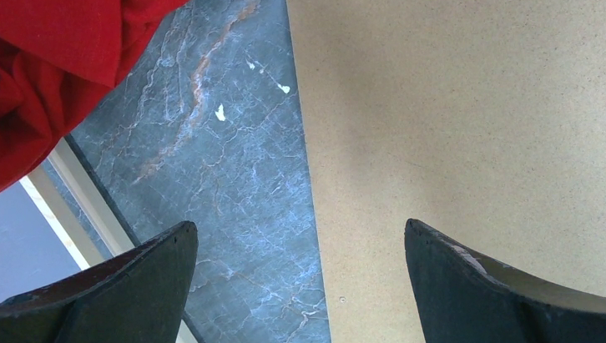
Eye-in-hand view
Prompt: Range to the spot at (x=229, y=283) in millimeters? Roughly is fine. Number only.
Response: 287

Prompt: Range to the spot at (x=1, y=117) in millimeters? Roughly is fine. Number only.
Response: 202

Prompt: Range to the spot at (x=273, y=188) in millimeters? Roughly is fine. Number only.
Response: 244

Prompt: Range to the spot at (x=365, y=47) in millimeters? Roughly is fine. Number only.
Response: 197

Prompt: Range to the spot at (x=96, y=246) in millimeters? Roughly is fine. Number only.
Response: 277

